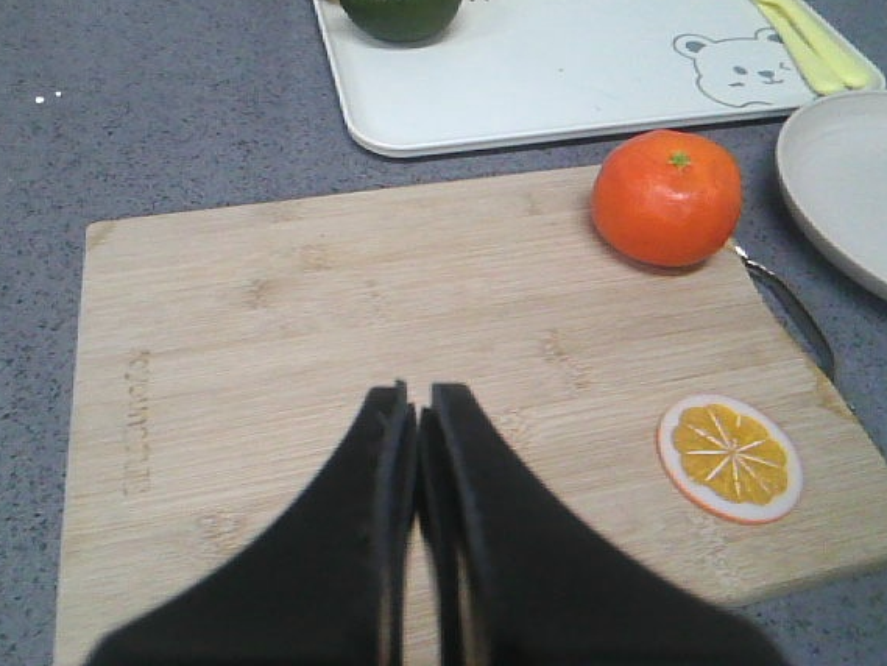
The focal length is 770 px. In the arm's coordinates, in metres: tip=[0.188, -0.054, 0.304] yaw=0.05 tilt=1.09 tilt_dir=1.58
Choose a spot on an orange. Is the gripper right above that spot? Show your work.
Orange: at (667, 189)
Where the gripper would land: below the image
Offset right in the image ≈ 0.133 m
Offset up in the image ≈ 0.215 m
Image right, in the arm's axes = (cos(yaw), sin(yaw)) = (cos(0.05), sin(0.05)) = (0.999, 0.050)
Image up, in the arm's axes = (-sin(yaw), cos(yaw)) = (-0.050, 0.999)
Move = offset right * image right + offset up * image up = 0.133 * (0.999, 0.050) + 0.215 * (-0.050, 0.999) = (0.122, 0.221) m
Target = tip + move = (0.188, -0.054) + (0.122, 0.221) = (0.310, 0.167) m
Length of the move = sqrt(0.122^2 + 0.221^2) = 0.252 m
Lined up (within 0.02 m)? 0.252 >= 0.02, so no
